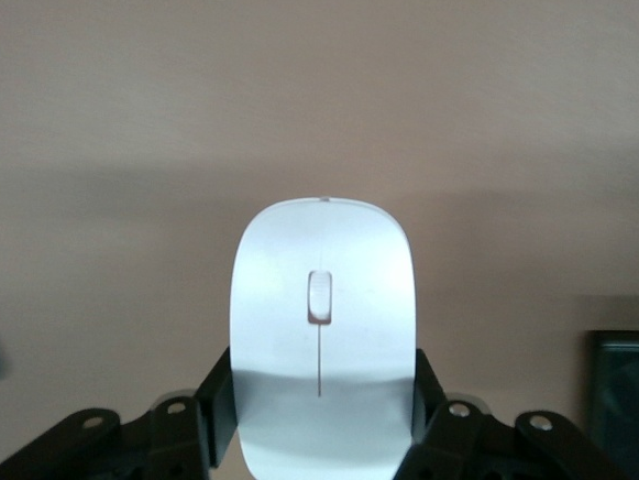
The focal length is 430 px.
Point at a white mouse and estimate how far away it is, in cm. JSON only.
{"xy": [322, 328], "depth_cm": 12.3}
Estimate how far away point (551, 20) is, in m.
0.204
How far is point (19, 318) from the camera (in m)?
0.265
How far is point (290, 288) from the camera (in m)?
0.123
